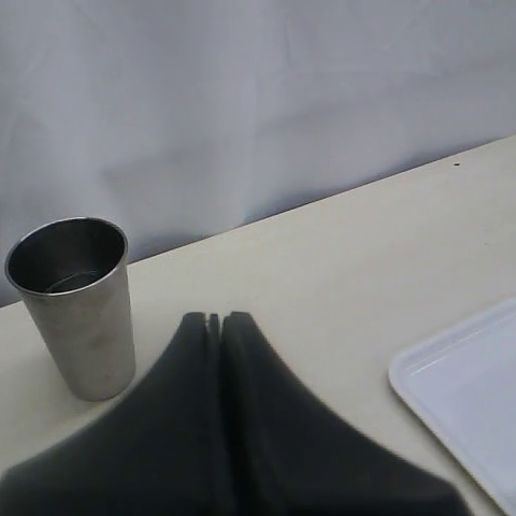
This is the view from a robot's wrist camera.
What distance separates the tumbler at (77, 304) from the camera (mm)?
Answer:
About 380 mm.
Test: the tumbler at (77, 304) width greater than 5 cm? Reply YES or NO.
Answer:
YES.
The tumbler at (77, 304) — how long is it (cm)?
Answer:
About 15.1 cm.
